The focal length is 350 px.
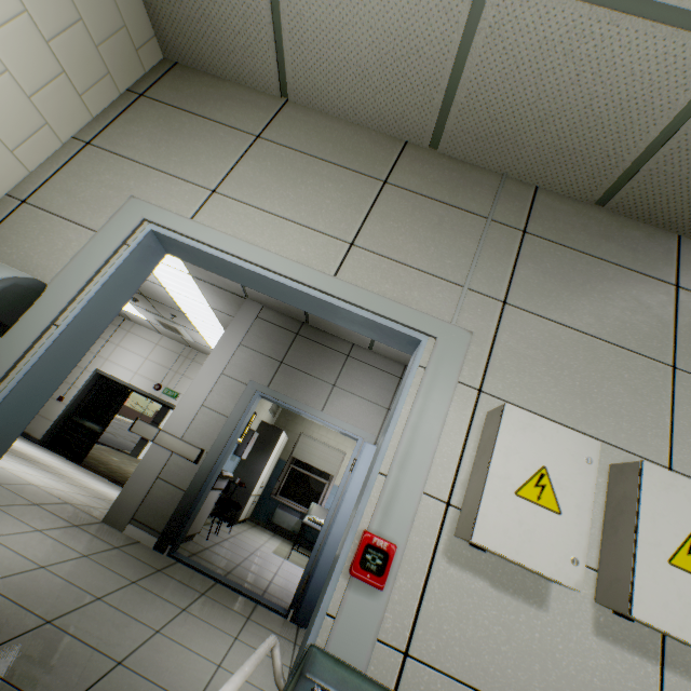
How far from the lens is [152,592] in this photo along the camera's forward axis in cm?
296

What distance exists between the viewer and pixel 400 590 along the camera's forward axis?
3.96 feet

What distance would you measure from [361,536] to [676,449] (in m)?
1.38

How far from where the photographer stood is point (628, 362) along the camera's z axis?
1.60m

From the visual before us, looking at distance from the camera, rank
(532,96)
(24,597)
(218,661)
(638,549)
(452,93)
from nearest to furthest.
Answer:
(638,549) < (532,96) < (452,93) < (24,597) < (218,661)

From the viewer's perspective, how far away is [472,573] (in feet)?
4.06

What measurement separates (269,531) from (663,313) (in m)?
8.70

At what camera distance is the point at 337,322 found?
70.7 inches

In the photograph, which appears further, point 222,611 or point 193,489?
point 193,489

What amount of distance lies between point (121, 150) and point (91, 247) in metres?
0.69

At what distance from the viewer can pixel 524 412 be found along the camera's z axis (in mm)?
1311

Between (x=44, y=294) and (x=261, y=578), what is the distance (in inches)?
181

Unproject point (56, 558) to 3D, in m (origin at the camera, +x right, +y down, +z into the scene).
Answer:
(-2.32, 1.71, 2.77)

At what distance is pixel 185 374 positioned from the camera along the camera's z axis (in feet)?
32.4

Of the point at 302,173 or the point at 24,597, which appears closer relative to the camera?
the point at 302,173

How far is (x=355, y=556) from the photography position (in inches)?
47.1

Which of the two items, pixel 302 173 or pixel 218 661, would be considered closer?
pixel 302 173

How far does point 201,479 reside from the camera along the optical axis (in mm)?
4207

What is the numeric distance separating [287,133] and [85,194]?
116cm

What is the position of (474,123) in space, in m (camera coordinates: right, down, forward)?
(0.70, -1.20, 1.87)

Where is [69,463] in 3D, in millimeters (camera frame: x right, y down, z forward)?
(-6450, 2764, 8078)

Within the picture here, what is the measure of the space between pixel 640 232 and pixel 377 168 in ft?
4.97

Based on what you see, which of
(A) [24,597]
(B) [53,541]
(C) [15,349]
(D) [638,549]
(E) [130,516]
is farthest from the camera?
(E) [130,516]
